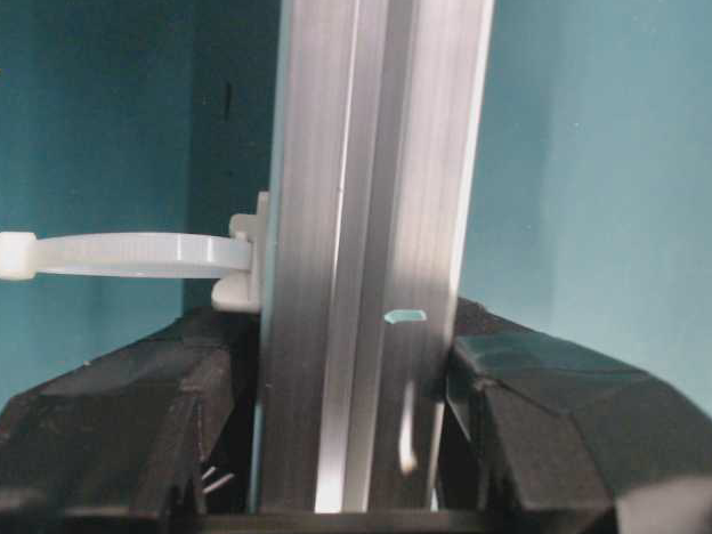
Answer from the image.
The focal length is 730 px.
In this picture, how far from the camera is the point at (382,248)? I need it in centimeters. 10.6 centimeters or so.
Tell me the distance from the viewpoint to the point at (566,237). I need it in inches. I'd say 6.7 inches.
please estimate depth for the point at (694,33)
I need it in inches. Roughly 6.3 inches from the viewpoint.
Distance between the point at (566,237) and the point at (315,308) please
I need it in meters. Around 0.085 meters.
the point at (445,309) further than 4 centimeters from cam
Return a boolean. True
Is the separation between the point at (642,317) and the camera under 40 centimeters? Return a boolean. True
